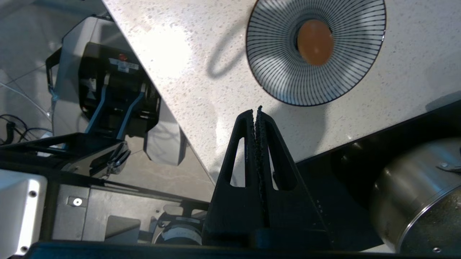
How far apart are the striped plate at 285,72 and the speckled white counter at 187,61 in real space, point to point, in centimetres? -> 14.2
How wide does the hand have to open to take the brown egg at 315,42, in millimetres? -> 45
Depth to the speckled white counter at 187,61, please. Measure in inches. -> 13.3
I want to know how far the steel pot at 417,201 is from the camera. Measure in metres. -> 0.335
